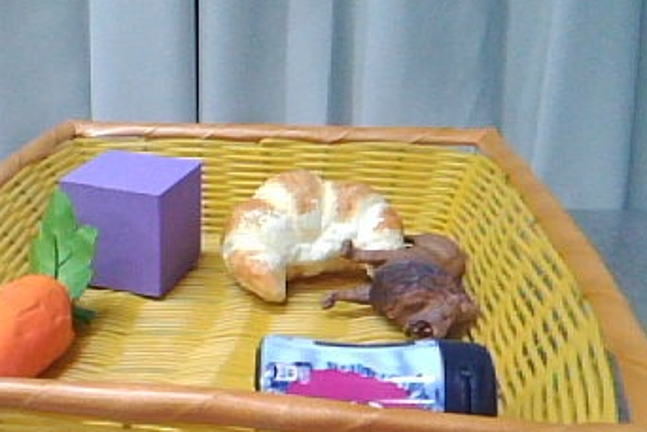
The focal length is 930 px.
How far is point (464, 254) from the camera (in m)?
0.490
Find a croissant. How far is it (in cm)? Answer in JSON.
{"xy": [303, 226], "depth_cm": 50.1}
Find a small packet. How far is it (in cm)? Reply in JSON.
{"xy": [375, 372], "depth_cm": 30.7}
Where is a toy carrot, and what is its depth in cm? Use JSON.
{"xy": [17, 317], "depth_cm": 39.9}
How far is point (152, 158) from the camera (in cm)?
53.3
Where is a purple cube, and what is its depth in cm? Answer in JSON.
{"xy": [131, 220], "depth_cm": 49.0}
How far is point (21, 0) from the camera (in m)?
0.738
